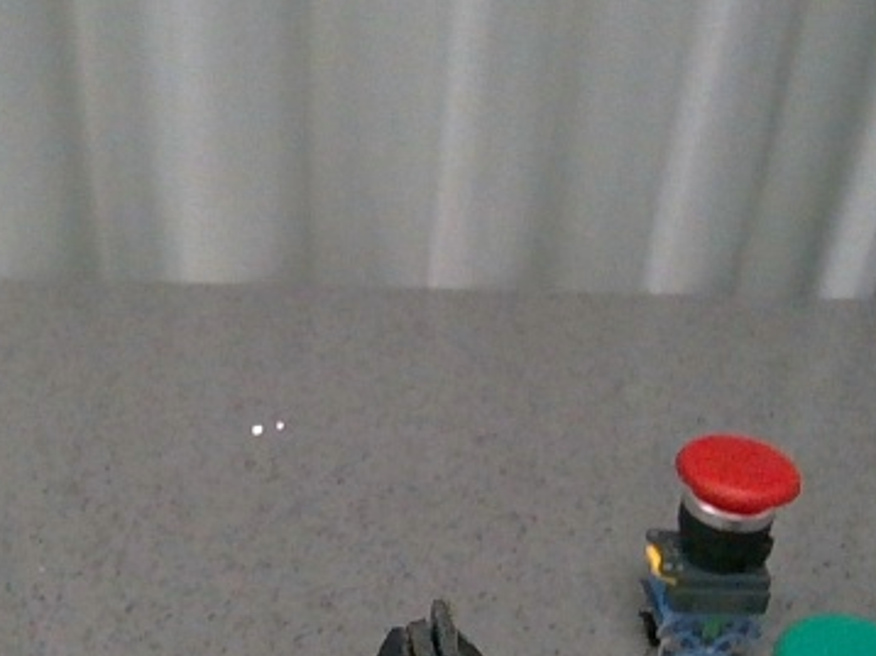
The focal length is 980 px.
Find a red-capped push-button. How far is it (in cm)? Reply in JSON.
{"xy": [742, 476], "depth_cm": 30.8}
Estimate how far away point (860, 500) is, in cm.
43.3
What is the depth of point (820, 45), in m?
0.572
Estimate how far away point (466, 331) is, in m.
0.588
